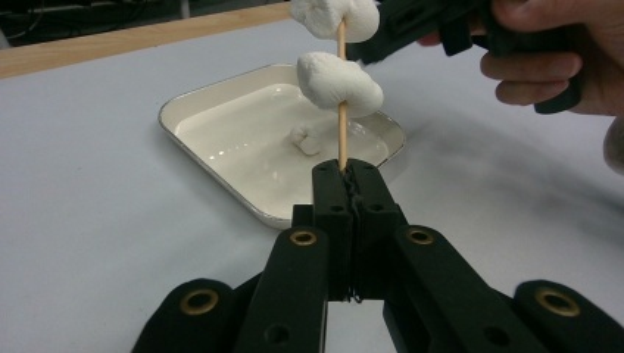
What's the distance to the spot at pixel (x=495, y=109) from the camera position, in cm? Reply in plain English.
The camera sees the spot at pixel (x=495, y=109) at a depth of 35.3 centimeters.
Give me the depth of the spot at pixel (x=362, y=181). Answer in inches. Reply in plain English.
The spot at pixel (x=362, y=181) is at a depth of 3.5 inches.
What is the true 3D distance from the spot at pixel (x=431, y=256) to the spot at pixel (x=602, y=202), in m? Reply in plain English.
Measured in 3D, the distance from the spot at pixel (x=431, y=256) to the spot at pixel (x=602, y=202) is 0.300 meters.
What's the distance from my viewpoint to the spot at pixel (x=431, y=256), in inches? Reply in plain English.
The spot at pixel (x=431, y=256) has a depth from the camera of 2.6 inches.
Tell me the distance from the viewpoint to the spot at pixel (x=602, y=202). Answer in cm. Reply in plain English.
Along the camera's viewing axis, the spot at pixel (x=602, y=202) is 26.8 centimeters out.
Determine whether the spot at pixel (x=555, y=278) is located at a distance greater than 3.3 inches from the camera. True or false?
true
